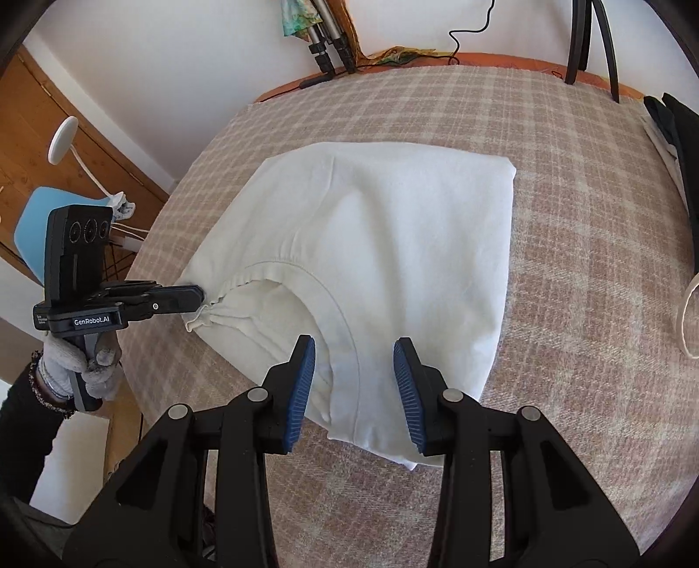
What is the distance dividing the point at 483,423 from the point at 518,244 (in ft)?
0.415

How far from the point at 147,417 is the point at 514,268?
39.2 cm

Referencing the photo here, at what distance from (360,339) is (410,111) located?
24.5 centimetres

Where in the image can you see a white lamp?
[63, 140]

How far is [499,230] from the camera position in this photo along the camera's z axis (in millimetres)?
136

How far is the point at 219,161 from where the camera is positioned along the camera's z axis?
40.2 cm

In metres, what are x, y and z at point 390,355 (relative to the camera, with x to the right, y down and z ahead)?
(0.019, 0.040, 0.128)

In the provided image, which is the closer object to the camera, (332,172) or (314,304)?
(314,304)

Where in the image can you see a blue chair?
(39, 218)

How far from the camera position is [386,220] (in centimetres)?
16.0

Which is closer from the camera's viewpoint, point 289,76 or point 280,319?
point 280,319

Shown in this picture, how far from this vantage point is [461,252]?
0.138 metres

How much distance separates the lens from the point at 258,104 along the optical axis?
47.1 cm

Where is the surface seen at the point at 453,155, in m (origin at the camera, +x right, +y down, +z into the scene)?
(0.072, -0.085, 0.168)

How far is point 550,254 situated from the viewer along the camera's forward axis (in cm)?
13.5

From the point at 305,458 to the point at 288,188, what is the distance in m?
0.210

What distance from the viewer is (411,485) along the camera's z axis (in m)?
0.112

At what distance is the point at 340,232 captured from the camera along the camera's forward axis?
169mm

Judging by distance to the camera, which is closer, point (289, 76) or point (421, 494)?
point (421, 494)
